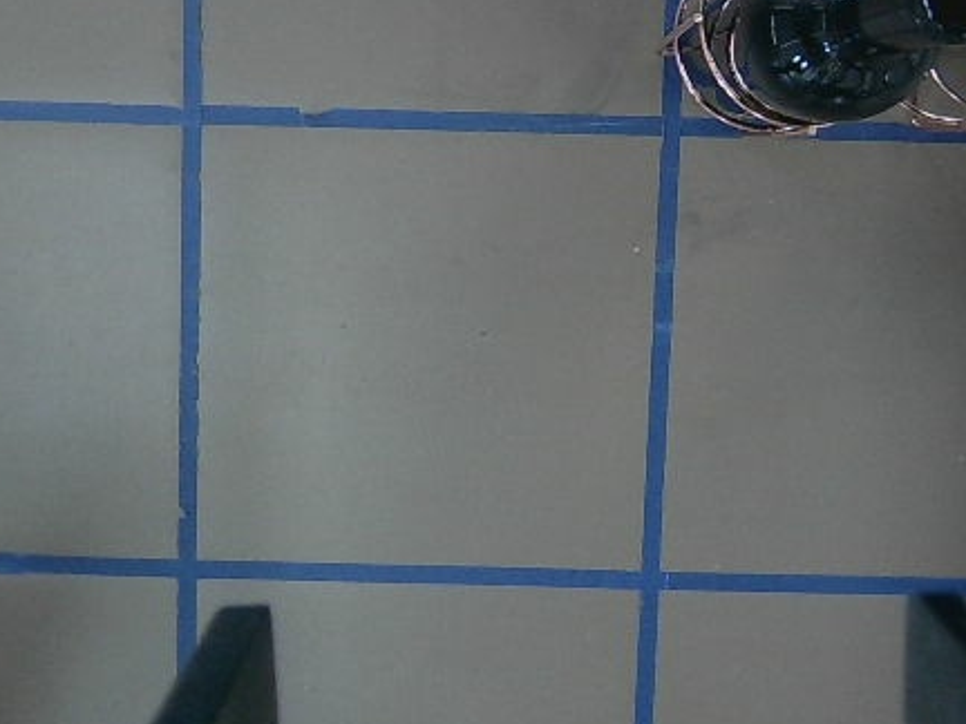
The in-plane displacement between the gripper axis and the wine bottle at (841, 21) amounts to 0.10 m right and 0.11 m up.
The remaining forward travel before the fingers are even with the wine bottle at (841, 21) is 0.19 m.
